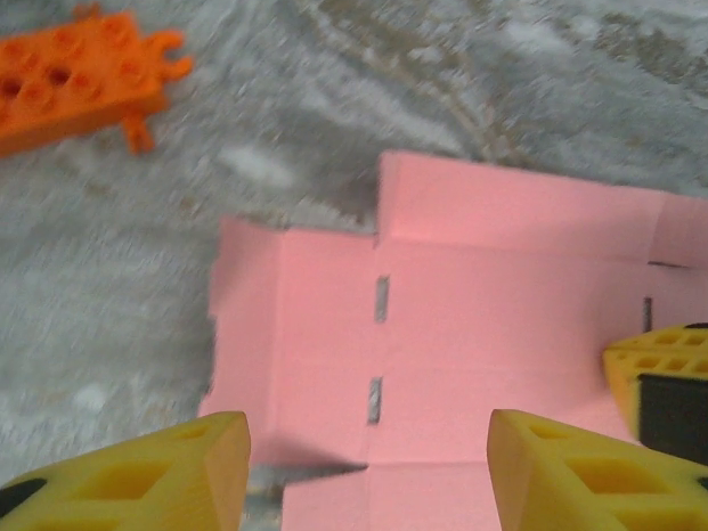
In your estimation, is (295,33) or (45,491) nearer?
(45,491)

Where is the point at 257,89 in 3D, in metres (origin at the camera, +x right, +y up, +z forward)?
(-0.042, 0.076, 0.195)

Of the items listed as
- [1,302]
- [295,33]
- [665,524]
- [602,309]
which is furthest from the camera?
[602,309]

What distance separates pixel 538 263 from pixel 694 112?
0.441 feet

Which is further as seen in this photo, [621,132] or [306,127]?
[621,132]

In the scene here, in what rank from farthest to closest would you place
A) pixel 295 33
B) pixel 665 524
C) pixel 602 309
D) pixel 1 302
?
1. pixel 602 309
2. pixel 295 33
3. pixel 1 302
4. pixel 665 524

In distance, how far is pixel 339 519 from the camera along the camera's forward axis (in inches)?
7.54

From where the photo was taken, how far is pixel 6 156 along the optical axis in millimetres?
173

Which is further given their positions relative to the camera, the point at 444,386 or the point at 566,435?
the point at 444,386

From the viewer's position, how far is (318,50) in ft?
0.661

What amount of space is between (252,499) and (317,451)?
3.2cm

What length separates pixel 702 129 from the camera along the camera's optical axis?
0.247 m

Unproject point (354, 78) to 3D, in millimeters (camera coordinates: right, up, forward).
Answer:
(0, 86, 204)

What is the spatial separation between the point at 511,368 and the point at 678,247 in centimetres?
12.0

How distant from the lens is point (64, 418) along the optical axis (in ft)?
0.565

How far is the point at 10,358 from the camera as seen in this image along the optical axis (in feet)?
0.556

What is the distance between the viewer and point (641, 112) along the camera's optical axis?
23.8 cm

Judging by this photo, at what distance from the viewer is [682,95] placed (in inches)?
9.65

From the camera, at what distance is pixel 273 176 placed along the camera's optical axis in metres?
0.194

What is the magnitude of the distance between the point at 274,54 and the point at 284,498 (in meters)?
0.185

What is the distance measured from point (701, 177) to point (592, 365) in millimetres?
126

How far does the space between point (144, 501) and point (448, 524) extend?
183mm

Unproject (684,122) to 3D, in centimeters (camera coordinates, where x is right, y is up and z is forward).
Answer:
(18.5, 8.0, 24.4)
